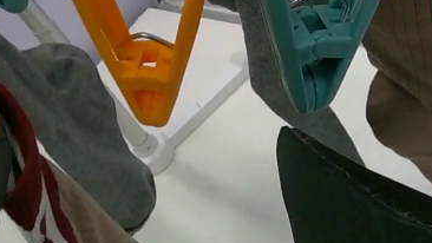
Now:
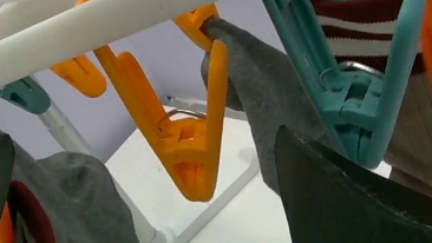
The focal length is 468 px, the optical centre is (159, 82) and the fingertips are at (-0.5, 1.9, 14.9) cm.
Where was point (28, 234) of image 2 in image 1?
[11, 135]
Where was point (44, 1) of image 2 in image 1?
out of view
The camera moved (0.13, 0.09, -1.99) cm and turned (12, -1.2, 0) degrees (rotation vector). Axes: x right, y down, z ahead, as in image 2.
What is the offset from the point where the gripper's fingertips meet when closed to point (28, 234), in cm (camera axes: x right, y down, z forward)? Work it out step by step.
Same point in image 1: (11, 135)
Lens distortion: small
Corrected for the turn = (11, 135) rotated by (-12, 1.2, 0) degrees = (15, 238)
Shift in x = 15 - 28 = -13 px
Pixels from centre = 15 - 159 = -144 px
Depth = (focal length * move right - pixels from centre * move ahead) / shift = (468 * 0.13 - (-144) * (-1.99)) / (-13) = (60.84 - 286.56) / (-13) = -225.72 / (-13) = 17.4 cm
Right of the camera = (x - centre x) * depth / focal length = (28 - 159) * 17.4 / 468 = -4.9 cm
Down from the camera = (y - centre y) * depth / focal length = (234 - 82) * 17.4 / 468 = 5.7 cm
From the fingertips = (right, down, depth) - fingertips = (-4.9, 5.7, 17.4) - (-0.5, 1.9, 14.9) = (-4.4, 3.8, 2.5) cm
Would the fingertips close on that exact spot? no
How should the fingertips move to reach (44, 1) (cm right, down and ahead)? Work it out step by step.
Same point in image 1: out of view, so can't triangulate
Depth by eye ≈ 17.8 cm
Right of the camera = (x - centre x) * depth / focal length = (44 - 159) * 17.8 / 468 = -4.4 cm
Down from the camera = (y - centre y) * depth / focal length = (1 - 82) * 17.8 / 468 = -3.1 cm
From the fingertips = (right, down, depth) - fingertips = (-4.4, -3.1, 17.8) - (-0.5, 1.9, 14.9) = (-3.9, -5.0, 2.9) cm
Would the fingertips close on that exact spot? no
